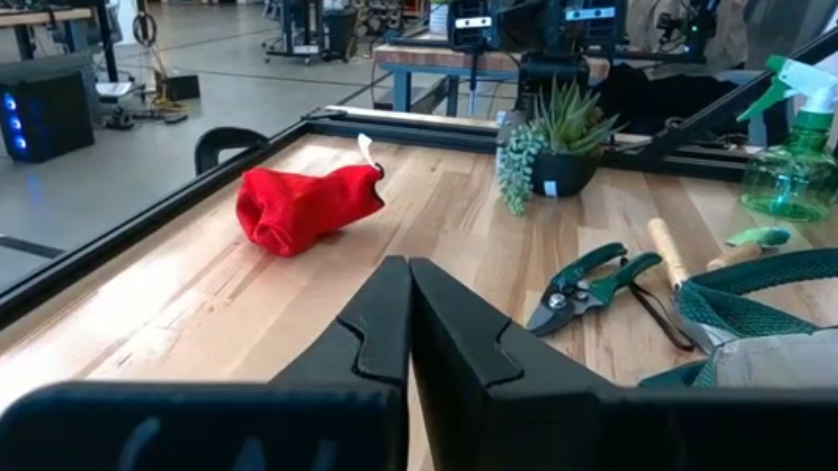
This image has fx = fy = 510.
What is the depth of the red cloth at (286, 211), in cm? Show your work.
True size ≈ 14.2 cm
Edge pixels: (237, 212), (376, 210)
Apparent size = sqrt((376 - 237)^2 + (212 - 210)^2) = 139 px
Distance from the camera = focal length * true size / apparent size = 510 * 14.2 / 139 = 52.1 cm
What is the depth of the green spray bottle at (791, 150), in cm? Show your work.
True size ≈ 17.2 cm
Edge pixels: (783, 217), (802, 63)
Apparent size = sqrt((802 - 783)^2 + (217 - 63)^2) = 155 px
Distance from the camera = focal length * true size / apparent size = 510 * 17.2 / 155 = 56.6 cm
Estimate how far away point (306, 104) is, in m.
4.678
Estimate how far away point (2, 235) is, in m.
2.581
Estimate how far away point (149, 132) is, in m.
4.253
